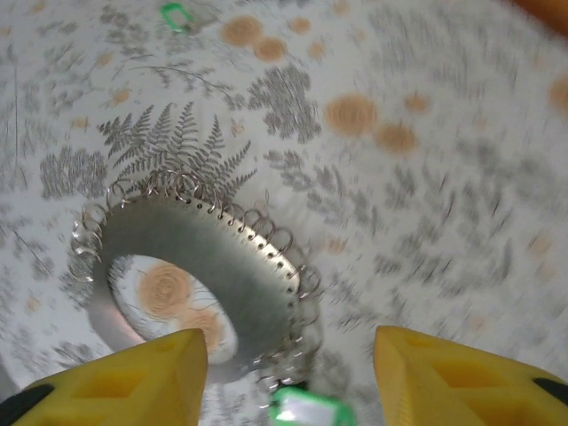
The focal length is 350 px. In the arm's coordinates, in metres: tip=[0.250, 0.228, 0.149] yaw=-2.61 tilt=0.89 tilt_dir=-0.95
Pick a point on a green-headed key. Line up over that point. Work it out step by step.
Green-headed key: at (306, 411)
Where the gripper would land: (313, 363)
Gap right in the picture ≈ -0.005 m
Gap up in the picture ≈ -0.026 m
Picture right, in the arm's axes = (cos(yaw), sin(yaw)) = (cos(-2.61), sin(-2.61)) = (-0.862, -0.507)
Picture up, in the arm's axes = (-sin(yaw), cos(yaw)) = (0.507, -0.862)
Move = gap right × picture right + gap up × picture up = -0.005 × (-0.862, -0.507) + (-0.026) × (0.507, -0.862) = (-0.009, 0.025) m
Target = tip + move = (0.250, 0.228) + (-0.009, 0.025) = (0.241, 0.253) m
Distance to move = √((-0.009)² + 0.025²) = 0.027 m
Already lined up (within 0.02 m)? 0.027 ≥ 0.02, so no
